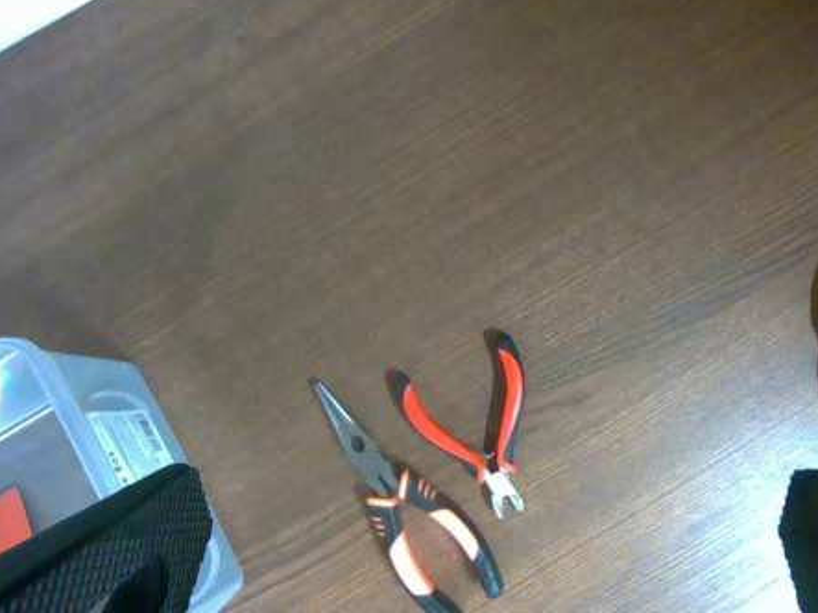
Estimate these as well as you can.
If only the left half of the picture were kept, would the sticker @ (126, 436) be cropped out? No.
Which way, left or right, should a helper shove the sticker @ (126, 436), as seen by the camera, so the gap between it and the gripper shrinks? Right.
Does a leftward nudge carry the container @ (37, 421) toward the centre or away from the centre of the image? Away from the centre.
